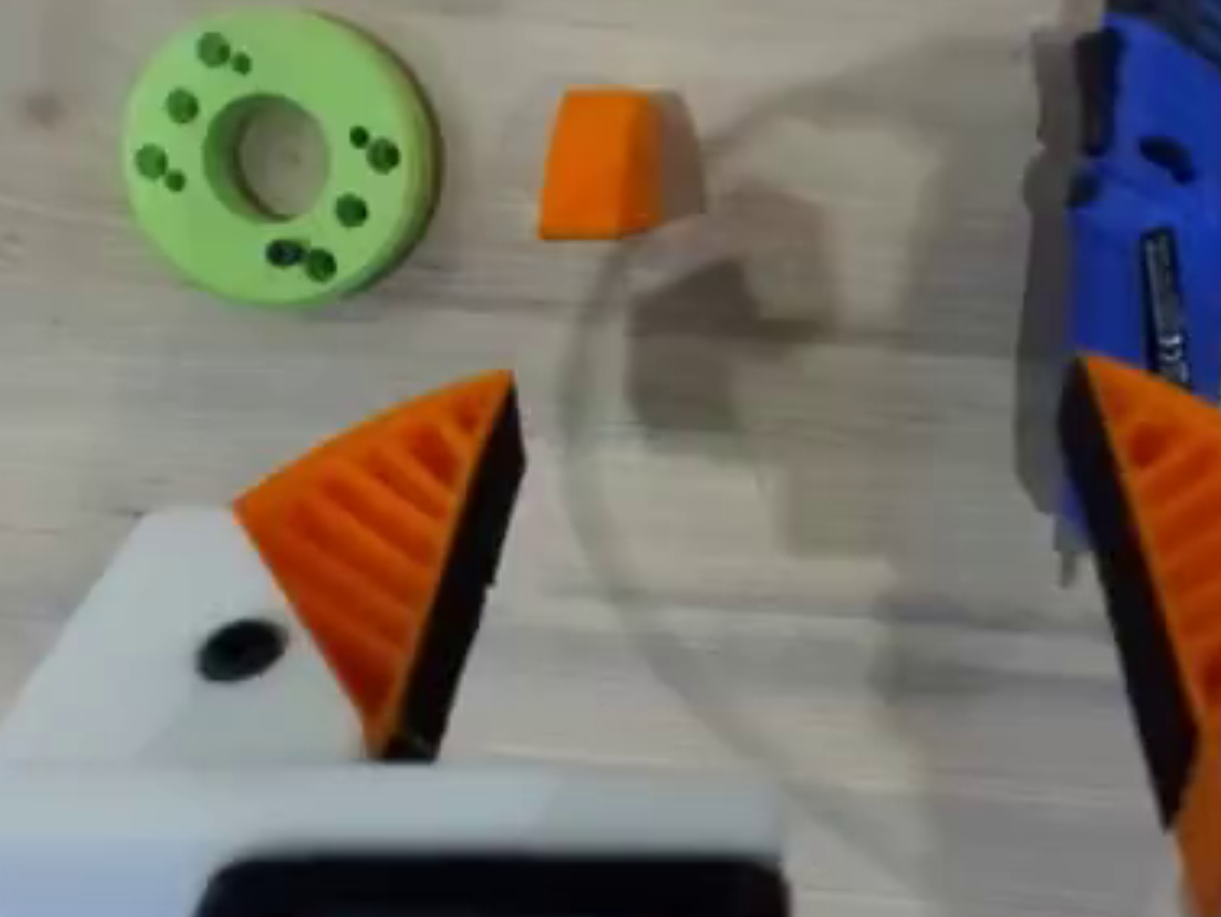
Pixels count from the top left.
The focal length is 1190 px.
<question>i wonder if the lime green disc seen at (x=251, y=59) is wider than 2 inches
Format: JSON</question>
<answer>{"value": true}</answer>
